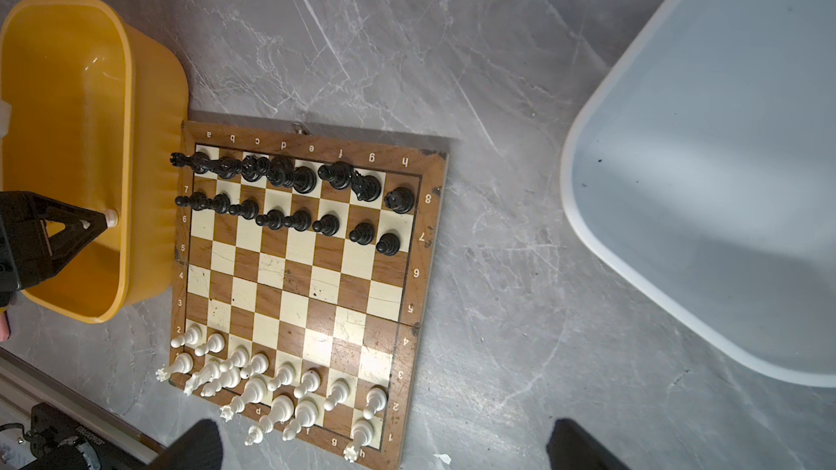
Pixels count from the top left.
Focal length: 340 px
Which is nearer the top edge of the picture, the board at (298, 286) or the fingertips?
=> the board at (298, 286)
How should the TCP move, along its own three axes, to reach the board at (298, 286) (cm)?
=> 6.8 centimetres to the left / 6.8 centimetres down / 17.5 centimetres forward
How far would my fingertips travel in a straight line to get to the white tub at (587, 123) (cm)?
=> about 15.8 centimetres
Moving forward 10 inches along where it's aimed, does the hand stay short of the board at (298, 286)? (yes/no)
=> no
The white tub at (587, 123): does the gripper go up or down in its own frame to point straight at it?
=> up
